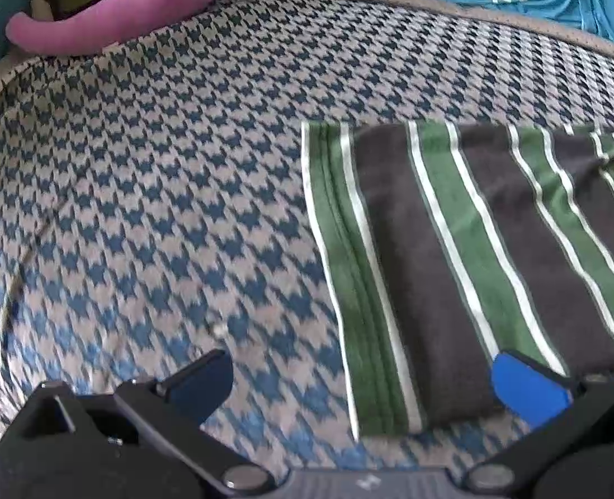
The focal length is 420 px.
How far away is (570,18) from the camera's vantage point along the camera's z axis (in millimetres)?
383

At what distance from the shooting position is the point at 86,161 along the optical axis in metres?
0.285

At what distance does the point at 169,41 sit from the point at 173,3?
0.047 meters

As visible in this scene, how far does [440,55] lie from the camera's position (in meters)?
0.353

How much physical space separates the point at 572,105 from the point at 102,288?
0.397 m

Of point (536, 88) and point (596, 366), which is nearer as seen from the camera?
point (596, 366)

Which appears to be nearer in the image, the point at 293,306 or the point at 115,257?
the point at 293,306

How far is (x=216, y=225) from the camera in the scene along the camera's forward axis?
24.5 centimetres

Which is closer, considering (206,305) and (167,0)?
(206,305)

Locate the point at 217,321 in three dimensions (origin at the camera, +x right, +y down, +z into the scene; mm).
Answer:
(-46, 36, 207)

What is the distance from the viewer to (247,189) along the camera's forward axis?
26.2cm

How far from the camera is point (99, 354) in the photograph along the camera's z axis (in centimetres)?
20.1

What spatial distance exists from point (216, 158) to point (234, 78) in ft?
0.356

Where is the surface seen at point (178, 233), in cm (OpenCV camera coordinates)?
(-7.7, -0.9, 24.1)

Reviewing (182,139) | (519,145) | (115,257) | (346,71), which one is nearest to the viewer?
(115,257)

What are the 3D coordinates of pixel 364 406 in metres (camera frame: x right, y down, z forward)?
(0.023, 0.065, 0.163)

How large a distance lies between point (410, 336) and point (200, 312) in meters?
0.107

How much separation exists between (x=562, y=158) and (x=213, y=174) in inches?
9.86

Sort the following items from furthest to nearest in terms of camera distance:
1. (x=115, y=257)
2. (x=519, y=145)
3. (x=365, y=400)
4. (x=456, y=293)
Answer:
(x=519, y=145) → (x=115, y=257) → (x=456, y=293) → (x=365, y=400)

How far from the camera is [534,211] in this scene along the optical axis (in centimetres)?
23.5

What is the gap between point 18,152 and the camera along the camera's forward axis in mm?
294

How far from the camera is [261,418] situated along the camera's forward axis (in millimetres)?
181

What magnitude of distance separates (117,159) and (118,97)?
0.094 m
